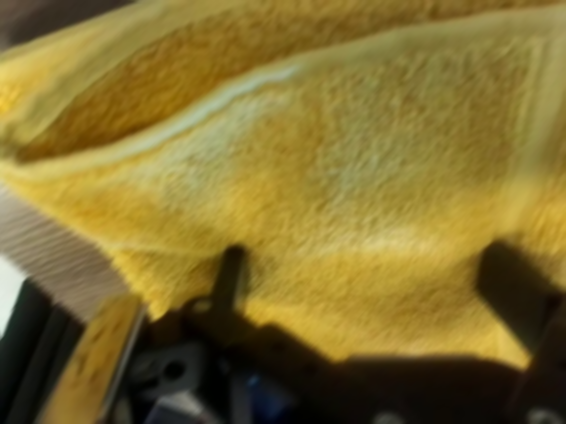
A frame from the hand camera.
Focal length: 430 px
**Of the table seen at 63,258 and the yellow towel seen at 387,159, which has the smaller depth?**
The yellow towel.

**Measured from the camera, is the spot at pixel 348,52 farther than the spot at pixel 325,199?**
Nope.

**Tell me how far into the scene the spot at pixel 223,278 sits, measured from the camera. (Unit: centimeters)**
13.1cm.

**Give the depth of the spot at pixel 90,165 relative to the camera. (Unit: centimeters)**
12.6cm.

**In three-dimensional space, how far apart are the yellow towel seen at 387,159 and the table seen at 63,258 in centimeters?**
13.0cm.

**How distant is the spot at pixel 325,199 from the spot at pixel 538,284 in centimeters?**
6.7cm.

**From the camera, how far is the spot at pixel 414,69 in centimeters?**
11.5cm.

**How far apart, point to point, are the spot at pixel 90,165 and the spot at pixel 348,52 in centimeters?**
7.9cm.

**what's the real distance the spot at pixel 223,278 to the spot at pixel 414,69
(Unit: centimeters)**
8.1cm.

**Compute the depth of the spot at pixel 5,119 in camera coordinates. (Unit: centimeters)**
12.2cm.

